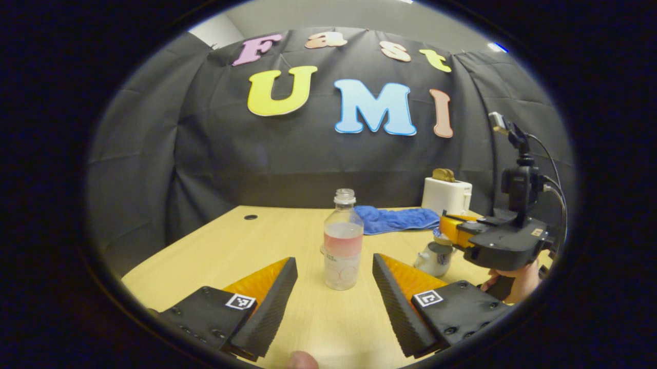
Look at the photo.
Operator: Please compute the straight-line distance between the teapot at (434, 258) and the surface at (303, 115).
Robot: Roughly 0.744 m.
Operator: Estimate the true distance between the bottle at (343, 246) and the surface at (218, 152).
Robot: 0.787 m or so.
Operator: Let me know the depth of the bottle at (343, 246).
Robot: I'd say 0.235 m.
